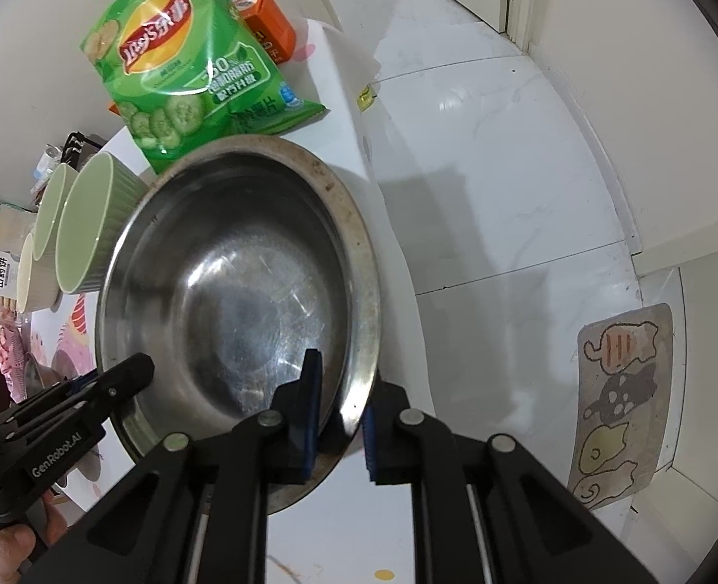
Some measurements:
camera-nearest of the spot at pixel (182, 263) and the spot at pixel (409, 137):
the spot at pixel (182, 263)
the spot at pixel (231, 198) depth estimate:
15 centimetres
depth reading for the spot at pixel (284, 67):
18 centimetres
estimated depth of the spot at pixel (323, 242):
13 centimetres
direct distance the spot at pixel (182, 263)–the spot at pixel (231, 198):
6 centimetres
